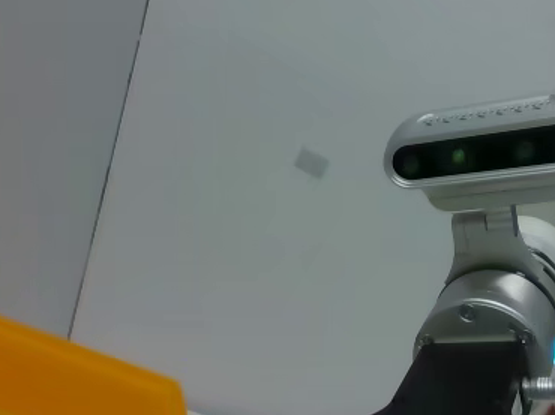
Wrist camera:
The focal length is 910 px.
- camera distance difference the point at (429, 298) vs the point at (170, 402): 31.2 cm
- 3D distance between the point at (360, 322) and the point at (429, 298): 6.9 cm
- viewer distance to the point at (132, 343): 90.8 cm
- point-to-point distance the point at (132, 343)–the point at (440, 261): 31.2 cm
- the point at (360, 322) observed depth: 87.2 cm
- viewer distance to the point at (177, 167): 89.2 cm
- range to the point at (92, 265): 90.9 cm
